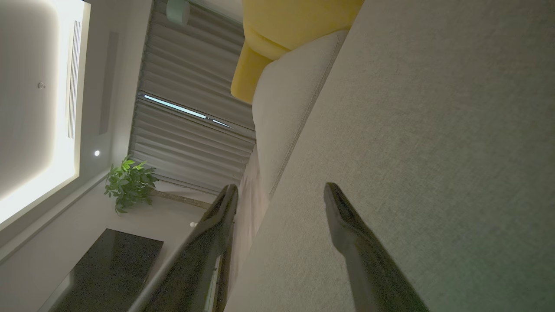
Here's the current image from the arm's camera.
What depth does the camera see pixel (80, 284) at in feet? Digits only.
6.5

Need depth of pixel (125, 287) from the camera. Report lengths in feet. Digits only.
7.0

distance from pixel (493, 207) to the potted plant at pixel (130, 184) in feet? Digits only.
12.2

From the camera, how far is the potted plant at pixel (130, 184) in feet? Digits only.
10.1

In this picture, how far from the camera is pixel (497, 154) in feet? Digits only.
0.4

From the camera, how far is pixel (204, 133) in feet? Digits only.
12.3

Compute the depth difference, pixel (242, 98) minus pixel (493, 207). Report lengths in feet. Digits only.
8.6

